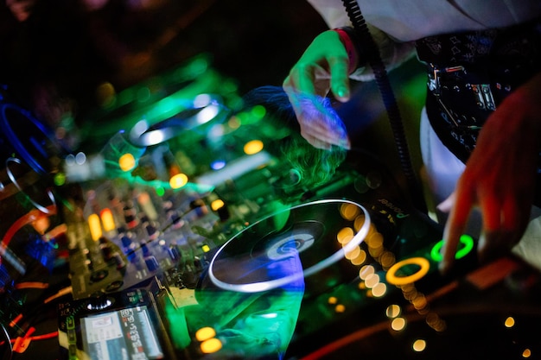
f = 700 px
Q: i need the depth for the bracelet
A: About 0.777m
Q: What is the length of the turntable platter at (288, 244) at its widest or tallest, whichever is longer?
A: About 0.178m
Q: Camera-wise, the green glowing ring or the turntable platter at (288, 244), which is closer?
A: The green glowing ring
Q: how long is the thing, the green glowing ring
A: About 0.039m
